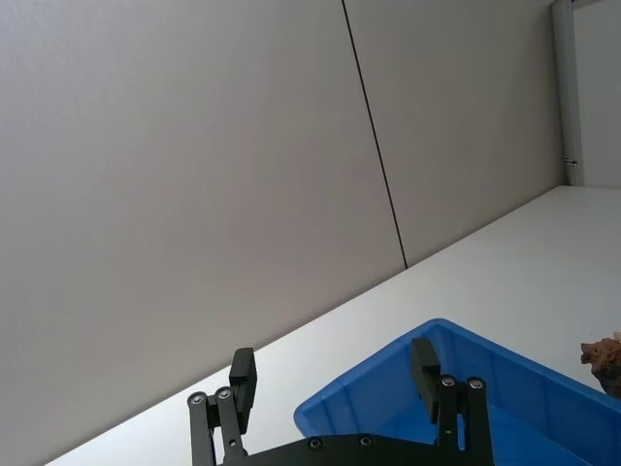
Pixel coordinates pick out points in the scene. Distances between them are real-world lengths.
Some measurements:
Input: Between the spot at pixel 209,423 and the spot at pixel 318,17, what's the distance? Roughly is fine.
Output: Approximately 20in.
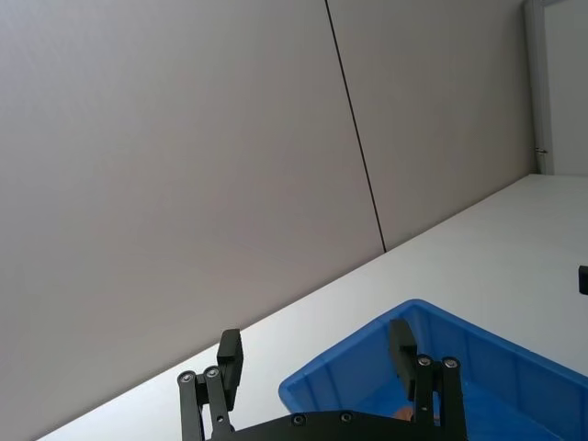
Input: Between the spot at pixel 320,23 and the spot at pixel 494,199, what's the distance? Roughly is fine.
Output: Approximately 19in.
